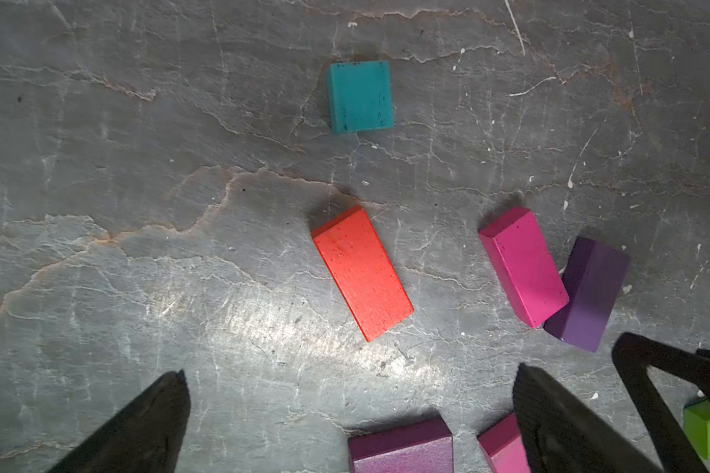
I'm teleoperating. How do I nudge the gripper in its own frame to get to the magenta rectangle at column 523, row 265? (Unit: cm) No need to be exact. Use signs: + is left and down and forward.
(-10, 3, 10)

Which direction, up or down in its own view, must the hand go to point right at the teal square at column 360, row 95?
up

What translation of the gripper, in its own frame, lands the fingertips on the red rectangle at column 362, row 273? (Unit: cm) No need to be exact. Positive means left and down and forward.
(-1, 2, 8)

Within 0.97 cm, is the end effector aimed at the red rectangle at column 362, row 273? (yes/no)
no

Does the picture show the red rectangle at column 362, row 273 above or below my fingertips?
above

